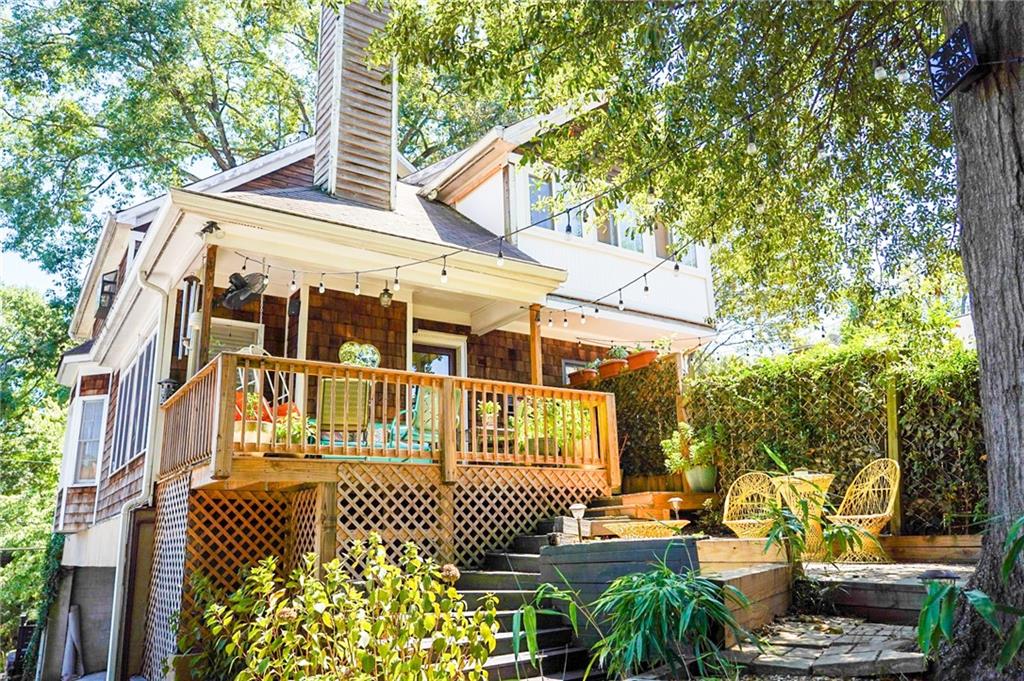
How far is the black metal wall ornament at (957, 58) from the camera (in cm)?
365.8
